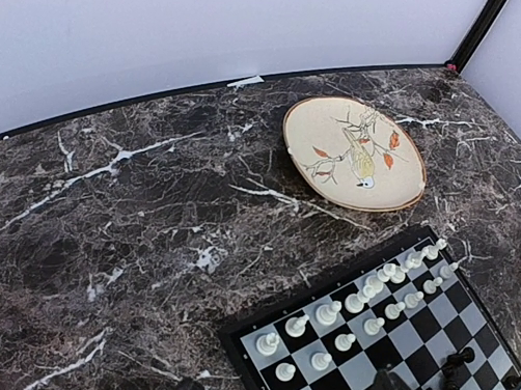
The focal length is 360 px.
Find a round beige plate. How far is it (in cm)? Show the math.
Pixel: (356, 157)
Opposite edges: (285, 121), (422, 190)
Apparent span = sqrt((422 - 285)^2 + (190 - 121)^2) = 153 px
Real span: about 19.8 cm
Depth = focal length * real span / apparent span = 360 * 19.8 / 153 = 46.6 cm
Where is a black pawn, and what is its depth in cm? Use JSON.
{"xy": [511, 382], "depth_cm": 31.0}
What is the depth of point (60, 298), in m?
0.280
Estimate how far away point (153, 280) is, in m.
0.316
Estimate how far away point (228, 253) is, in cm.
35.2
